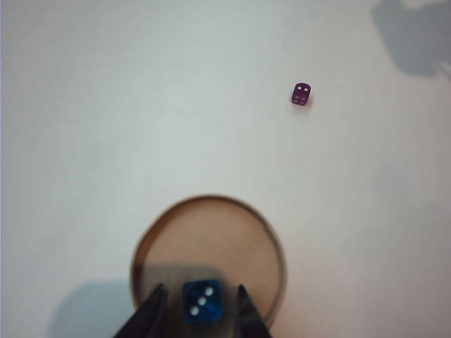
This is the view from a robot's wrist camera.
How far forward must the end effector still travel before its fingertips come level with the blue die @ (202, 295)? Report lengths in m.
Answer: 0.007 meters
